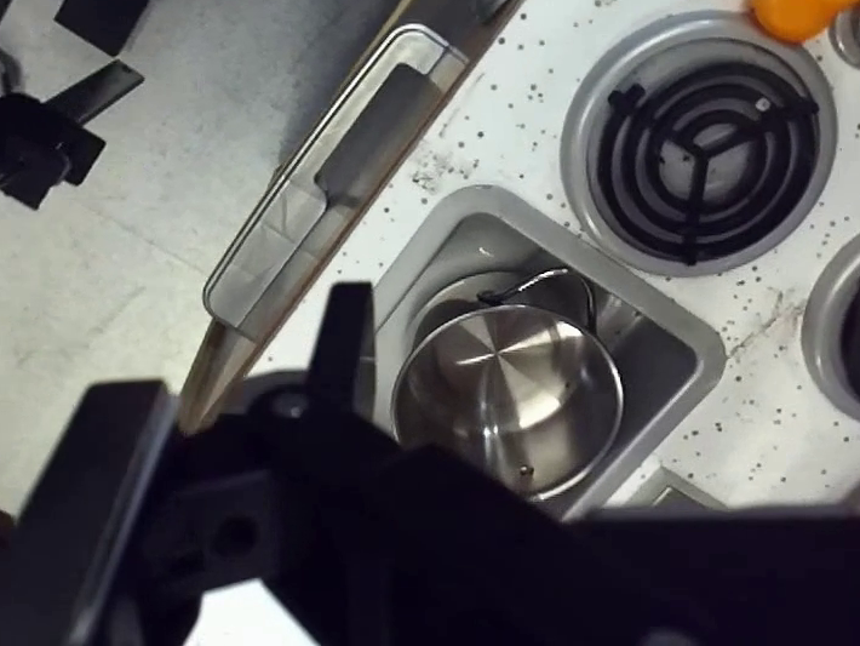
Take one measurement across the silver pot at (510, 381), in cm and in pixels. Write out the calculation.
Actual size ≈ 12.7 cm
Edge pixels: (414, 350), (615, 435)
Size in the image = √((615 − 414)² + (435 − 350)²) = 218 px
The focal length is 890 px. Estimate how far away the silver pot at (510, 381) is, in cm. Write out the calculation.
Distance from the camera = focal length × actual size / size in the image = 890 × 12.7 / 218 = 51.8 cm
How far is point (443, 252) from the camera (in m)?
0.479
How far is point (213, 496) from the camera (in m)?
0.096
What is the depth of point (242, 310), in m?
0.630
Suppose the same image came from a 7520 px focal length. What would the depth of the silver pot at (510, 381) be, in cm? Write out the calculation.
Distance from the camera = focal length × actual size / size in the image = 7520 × 12.7 / 218 = 438.1 cm
